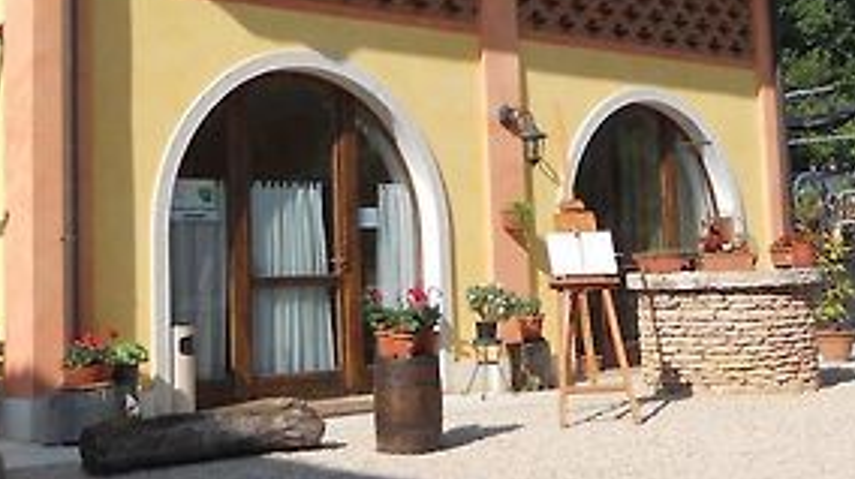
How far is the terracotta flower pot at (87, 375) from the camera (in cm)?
785.5
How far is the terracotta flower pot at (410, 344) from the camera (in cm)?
742.6
